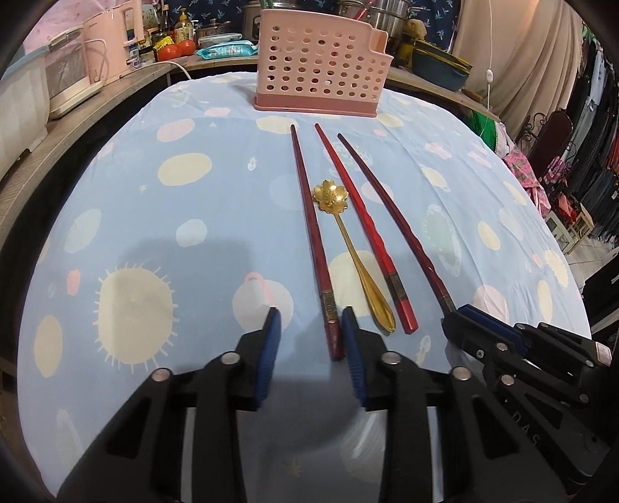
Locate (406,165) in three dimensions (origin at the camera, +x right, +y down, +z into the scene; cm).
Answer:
(10.5, -9.3, 23.3)

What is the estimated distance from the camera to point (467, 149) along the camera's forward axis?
313mm

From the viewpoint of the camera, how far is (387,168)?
22.2 centimetres

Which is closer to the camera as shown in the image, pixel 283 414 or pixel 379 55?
pixel 283 414

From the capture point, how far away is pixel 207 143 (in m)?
0.21

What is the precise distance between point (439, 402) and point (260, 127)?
27.7 cm

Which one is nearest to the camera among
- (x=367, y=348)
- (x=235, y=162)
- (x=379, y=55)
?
(x=367, y=348)

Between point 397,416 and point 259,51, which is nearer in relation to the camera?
point 397,416

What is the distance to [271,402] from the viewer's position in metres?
0.10

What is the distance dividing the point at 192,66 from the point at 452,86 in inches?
33.53

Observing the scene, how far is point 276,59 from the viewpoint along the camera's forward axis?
22.1 cm

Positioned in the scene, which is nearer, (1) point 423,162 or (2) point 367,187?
(2) point 367,187

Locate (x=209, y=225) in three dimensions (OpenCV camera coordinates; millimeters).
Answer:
(-70, -18, 155)

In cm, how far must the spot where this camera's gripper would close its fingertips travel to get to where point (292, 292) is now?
1.6

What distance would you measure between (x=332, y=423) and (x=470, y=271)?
0.15 meters

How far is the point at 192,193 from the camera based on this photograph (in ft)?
0.56

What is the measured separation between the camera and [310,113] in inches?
10.84

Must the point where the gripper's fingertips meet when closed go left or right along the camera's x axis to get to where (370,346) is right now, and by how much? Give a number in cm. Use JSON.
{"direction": "right", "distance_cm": 2.5}

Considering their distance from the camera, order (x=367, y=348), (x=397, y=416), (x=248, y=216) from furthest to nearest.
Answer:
(x=248, y=216) → (x=367, y=348) → (x=397, y=416)

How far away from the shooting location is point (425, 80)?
61.3 cm

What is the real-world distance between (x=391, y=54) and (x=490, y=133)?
1.705 ft

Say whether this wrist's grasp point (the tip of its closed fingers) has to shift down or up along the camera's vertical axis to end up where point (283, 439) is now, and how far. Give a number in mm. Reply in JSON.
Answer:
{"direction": "down", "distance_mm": 57}

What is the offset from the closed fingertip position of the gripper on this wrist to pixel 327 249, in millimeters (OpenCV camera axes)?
(12, -36, 26)

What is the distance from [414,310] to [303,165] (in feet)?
0.49

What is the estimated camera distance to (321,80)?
0.25 metres

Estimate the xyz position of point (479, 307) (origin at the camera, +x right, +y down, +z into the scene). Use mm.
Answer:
(129, 43, 144)
